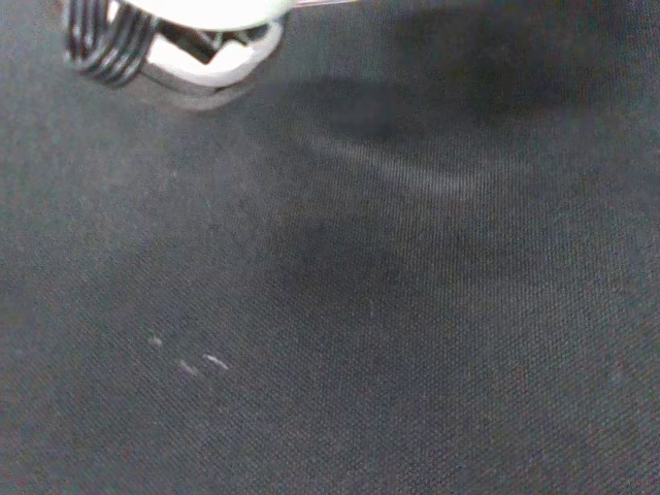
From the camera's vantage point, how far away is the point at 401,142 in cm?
15.3

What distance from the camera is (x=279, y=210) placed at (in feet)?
0.495

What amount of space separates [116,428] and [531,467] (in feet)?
0.275

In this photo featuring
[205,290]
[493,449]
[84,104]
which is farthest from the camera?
[84,104]

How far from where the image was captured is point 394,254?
0.140 meters

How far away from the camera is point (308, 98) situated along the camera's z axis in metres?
0.165

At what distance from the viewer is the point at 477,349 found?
4.99 inches

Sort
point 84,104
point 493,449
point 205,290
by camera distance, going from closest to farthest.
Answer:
point 493,449 → point 205,290 → point 84,104

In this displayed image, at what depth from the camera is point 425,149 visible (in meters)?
0.151

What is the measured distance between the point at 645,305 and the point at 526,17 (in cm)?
8.1

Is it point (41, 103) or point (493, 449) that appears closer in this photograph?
point (493, 449)

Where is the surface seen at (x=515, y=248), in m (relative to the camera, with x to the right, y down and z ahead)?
(0.039, 0.000, 0.135)

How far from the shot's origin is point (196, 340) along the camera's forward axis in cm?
14.0

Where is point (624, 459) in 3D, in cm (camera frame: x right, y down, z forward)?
(5.2, 3.8, 11.3)

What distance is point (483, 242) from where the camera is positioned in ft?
0.449

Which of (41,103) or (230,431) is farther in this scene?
(41,103)

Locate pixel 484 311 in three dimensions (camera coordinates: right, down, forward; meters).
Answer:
(0.031, 0.013, 0.130)

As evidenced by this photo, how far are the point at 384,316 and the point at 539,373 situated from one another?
3.3cm

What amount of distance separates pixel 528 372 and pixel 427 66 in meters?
0.082

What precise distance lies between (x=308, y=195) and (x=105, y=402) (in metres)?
0.065

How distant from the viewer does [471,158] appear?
14.7cm

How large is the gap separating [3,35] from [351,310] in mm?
149
